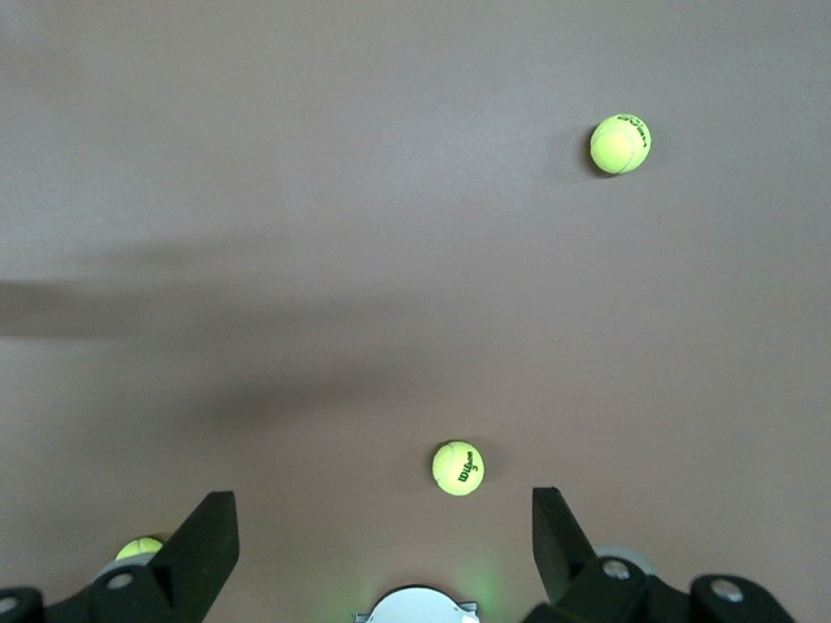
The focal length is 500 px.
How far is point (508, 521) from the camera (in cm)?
72.4
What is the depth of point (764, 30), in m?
0.589
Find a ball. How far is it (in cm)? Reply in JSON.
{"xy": [621, 142], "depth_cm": 56.1}
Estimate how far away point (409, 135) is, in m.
0.614
